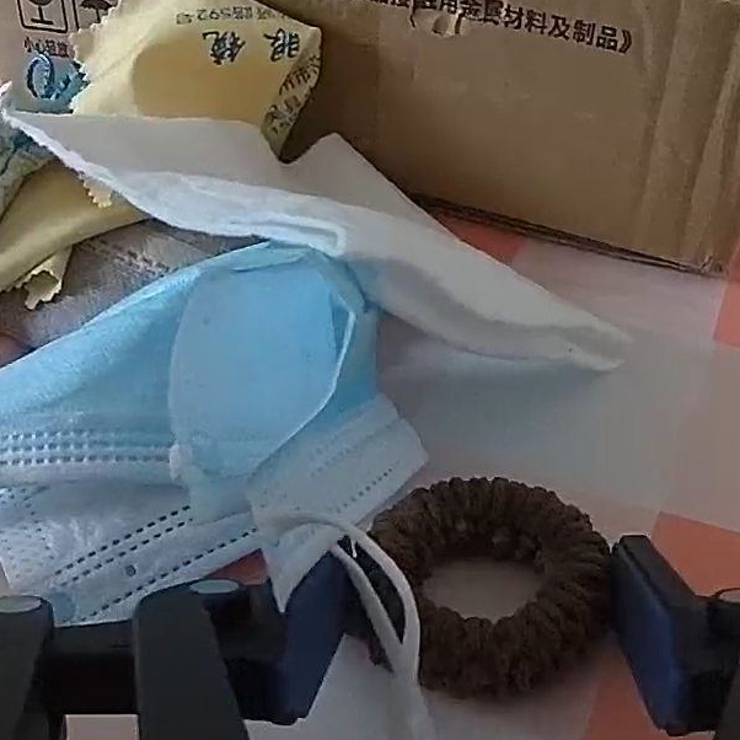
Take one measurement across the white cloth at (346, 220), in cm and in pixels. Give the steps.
Actual size ≈ 12.7 cm
Edge pixels: (105, 117), (626, 340)
Size in pixels = √((626 − 105)² + (340 − 117)²) = 567 px
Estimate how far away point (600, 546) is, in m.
0.158
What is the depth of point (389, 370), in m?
0.210
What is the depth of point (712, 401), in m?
0.209
